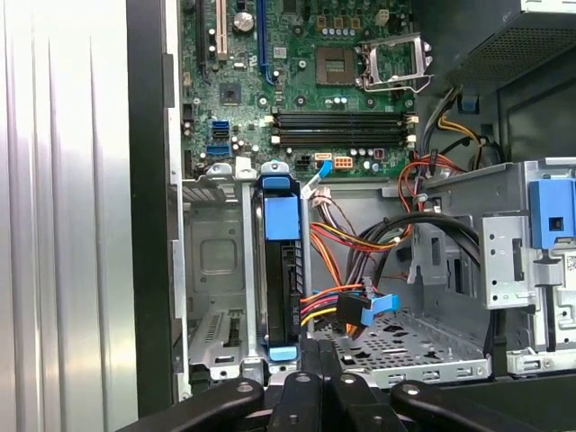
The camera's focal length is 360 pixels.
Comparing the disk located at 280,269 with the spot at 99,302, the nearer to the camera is the disk located at 280,269.
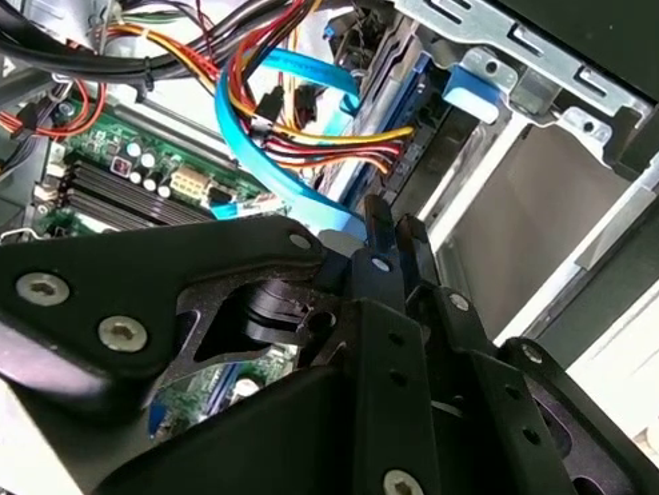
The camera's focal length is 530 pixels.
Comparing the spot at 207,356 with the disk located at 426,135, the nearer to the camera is the spot at 207,356.
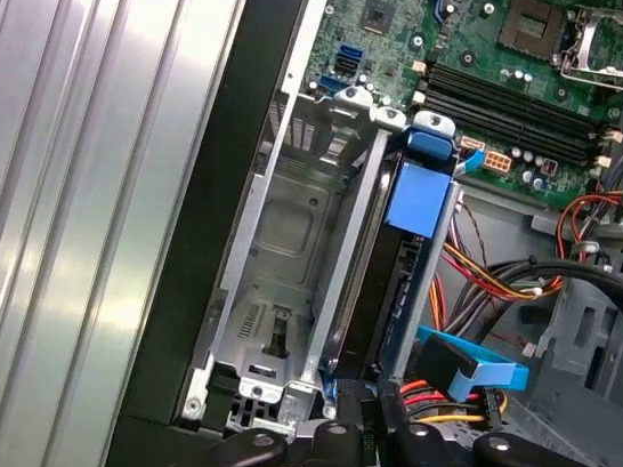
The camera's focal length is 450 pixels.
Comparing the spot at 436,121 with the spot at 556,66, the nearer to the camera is the spot at 436,121.
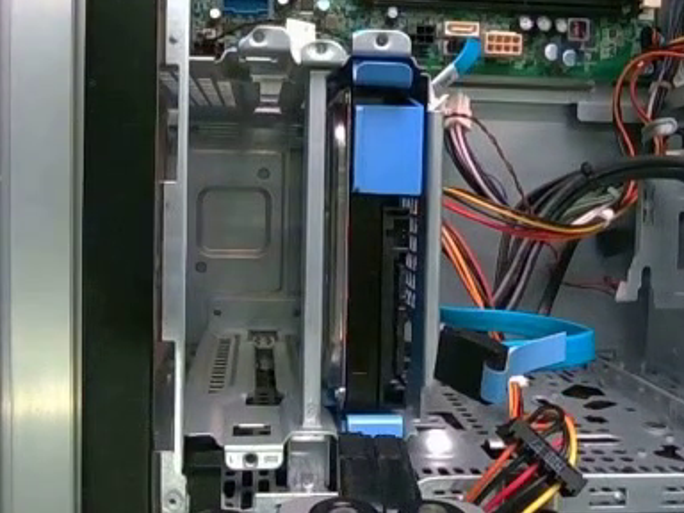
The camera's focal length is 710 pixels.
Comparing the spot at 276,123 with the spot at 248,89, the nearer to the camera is the spot at 248,89.
